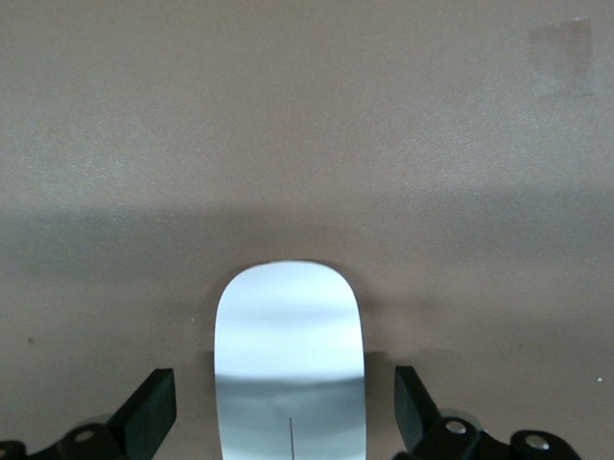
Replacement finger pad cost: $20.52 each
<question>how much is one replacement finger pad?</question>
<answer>$20.52 each</answer>
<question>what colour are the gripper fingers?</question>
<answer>The gripper fingers are black.</answer>
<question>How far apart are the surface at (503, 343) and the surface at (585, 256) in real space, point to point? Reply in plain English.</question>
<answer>4.9 cm or so.</answer>
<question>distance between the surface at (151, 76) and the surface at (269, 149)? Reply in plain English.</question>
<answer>Roughly 5.5 cm in a straight line.</answer>
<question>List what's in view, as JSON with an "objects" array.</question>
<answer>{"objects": ["computer mouse", "table surface", "clear tape piece", "gripper fingers"]}</answer>
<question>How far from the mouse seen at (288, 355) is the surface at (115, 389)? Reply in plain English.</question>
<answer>Just about 7.9 cm.</answer>
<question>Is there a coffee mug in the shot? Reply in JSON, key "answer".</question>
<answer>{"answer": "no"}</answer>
